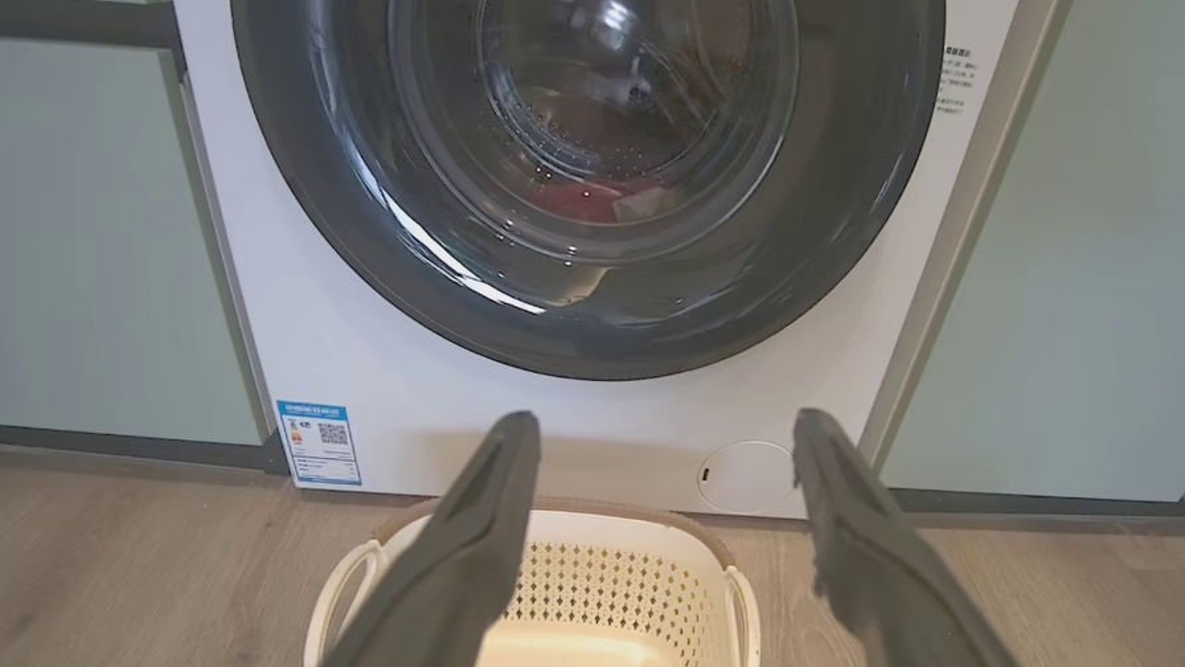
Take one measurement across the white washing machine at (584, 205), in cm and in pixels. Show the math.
Real size ≈ 61.6 cm
Endpoints: (216, 205), (943, 205)
Size in the image = 943 − 216 = 727 px
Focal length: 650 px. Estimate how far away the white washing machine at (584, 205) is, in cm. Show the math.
Depth = focal length × real size / size in the image = 650 × 61.6 / 727 = 55.1 cm
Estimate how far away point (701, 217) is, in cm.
55.7
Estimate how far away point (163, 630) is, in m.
0.602
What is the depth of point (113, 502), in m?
0.723
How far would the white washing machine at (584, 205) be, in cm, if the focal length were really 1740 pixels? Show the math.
Depth = focal length × real size / size in the image = 1740 × 61.6 / 727 = 147.4 cm
